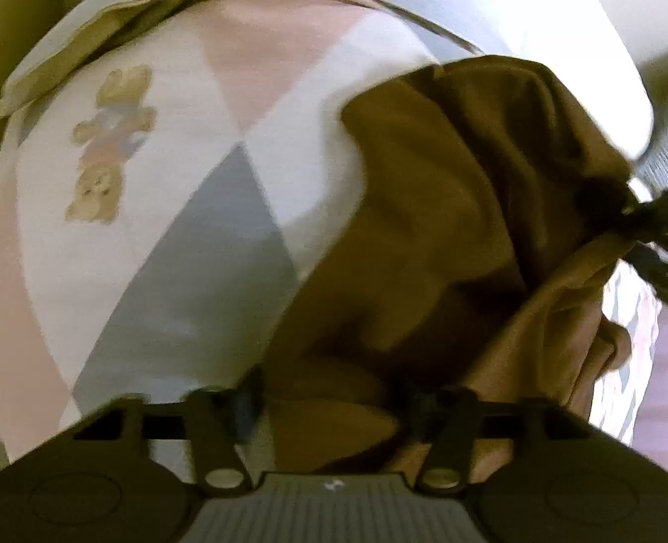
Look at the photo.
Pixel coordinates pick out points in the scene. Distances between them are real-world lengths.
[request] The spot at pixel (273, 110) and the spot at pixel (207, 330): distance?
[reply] About 0.101 m
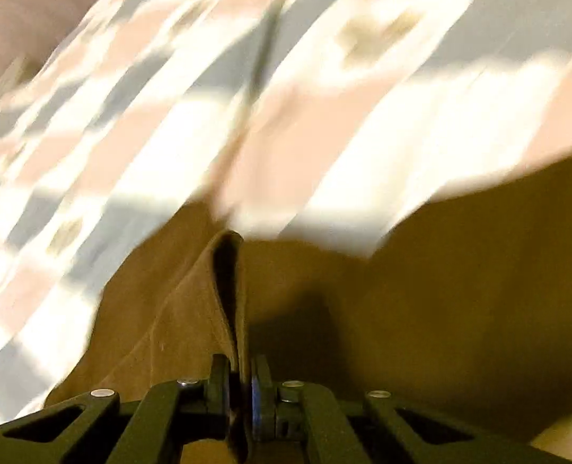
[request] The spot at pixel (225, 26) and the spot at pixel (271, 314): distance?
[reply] About 0.347 m
